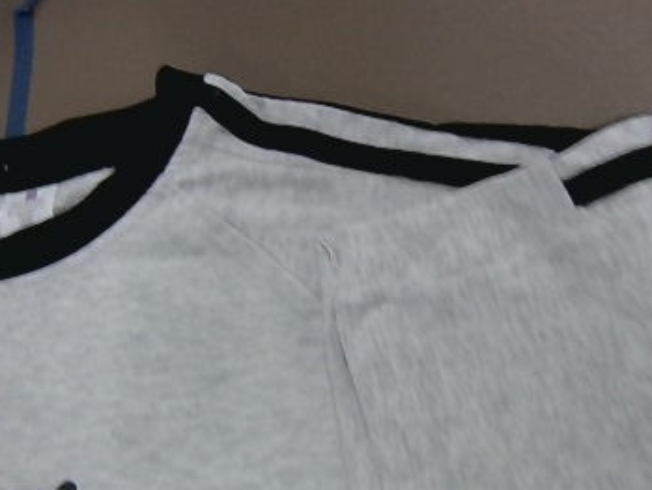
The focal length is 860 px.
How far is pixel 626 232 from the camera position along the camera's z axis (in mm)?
287

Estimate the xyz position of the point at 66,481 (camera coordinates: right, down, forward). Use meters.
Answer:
(-0.098, 0.090, 0.329)

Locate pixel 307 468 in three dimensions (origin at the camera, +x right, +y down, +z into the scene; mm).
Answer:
(-7, 79, 303)

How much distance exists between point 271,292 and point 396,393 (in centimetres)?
6.5

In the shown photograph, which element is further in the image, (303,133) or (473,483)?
(303,133)

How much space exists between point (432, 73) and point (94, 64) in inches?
6.19

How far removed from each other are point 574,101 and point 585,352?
0.099 m

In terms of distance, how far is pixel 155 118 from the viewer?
0.373 m

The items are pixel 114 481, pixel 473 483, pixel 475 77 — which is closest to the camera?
pixel 473 483

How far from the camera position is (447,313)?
12.19 inches

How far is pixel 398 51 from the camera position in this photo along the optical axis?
0.359 m

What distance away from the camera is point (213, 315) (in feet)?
1.107

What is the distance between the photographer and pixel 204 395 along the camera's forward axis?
1.068 ft

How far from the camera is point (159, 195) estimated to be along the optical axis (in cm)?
36.3

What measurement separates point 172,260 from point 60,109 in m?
0.100

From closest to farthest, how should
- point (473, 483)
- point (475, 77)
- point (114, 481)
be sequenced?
1. point (473, 483)
2. point (114, 481)
3. point (475, 77)

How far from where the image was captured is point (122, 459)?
32.6 cm

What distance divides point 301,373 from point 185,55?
15.9 centimetres

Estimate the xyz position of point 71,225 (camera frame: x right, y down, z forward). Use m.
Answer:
(-0.107, -0.008, 0.371)

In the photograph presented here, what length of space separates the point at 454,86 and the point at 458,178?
0.042 metres

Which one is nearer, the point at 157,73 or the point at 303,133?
the point at 303,133

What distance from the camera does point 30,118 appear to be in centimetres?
40.2

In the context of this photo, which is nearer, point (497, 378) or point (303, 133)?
point (497, 378)
